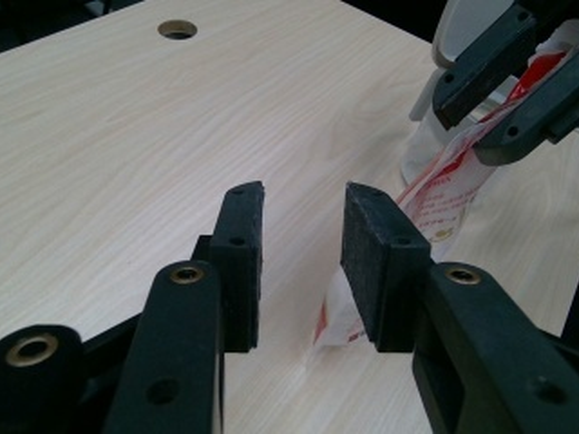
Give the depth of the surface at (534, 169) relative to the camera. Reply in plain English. Roughly 42.8 cm from the viewpoint.
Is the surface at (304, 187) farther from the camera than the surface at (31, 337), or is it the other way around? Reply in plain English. The surface at (304, 187) is the farther one.
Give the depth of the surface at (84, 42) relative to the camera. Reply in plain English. Its depth is about 45.3 cm.
